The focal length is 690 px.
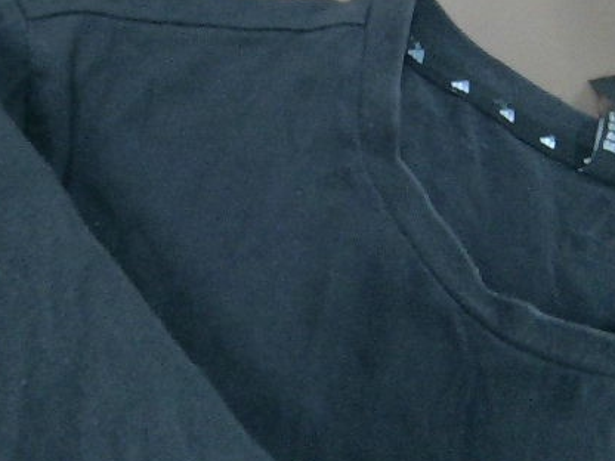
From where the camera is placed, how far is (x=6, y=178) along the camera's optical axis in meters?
0.185

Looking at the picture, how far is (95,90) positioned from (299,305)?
9.8 cm

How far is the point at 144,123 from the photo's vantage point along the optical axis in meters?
0.226

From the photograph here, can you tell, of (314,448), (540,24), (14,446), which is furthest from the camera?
(540,24)

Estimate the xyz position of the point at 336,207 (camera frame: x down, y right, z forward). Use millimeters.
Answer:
(-8, 10, 239)

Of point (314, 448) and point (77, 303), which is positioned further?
point (314, 448)

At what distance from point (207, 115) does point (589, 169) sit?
0.487 ft

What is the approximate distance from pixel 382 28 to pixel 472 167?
0.061m

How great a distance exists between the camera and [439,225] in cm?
24.5

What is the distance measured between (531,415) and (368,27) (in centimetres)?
14.8

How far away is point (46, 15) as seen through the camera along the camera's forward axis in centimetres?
22.0

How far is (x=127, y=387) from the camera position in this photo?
0.585 ft

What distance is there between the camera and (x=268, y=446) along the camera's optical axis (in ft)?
0.699

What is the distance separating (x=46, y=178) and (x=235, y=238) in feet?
0.213

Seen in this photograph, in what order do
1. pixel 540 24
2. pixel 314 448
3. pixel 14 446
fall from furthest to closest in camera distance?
pixel 540 24 → pixel 314 448 → pixel 14 446

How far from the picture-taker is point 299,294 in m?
0.228

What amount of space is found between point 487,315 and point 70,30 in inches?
6.74

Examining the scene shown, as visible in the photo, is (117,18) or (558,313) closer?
(117,18)

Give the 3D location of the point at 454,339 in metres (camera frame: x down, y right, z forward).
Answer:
(0.037, 0.049, 0.239)

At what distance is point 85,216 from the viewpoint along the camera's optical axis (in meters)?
0.213

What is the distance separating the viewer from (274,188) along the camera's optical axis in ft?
0.771

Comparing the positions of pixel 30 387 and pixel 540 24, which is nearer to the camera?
pixel 30 387

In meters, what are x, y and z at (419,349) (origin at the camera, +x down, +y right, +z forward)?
(0.040, 0.037, 0.235)
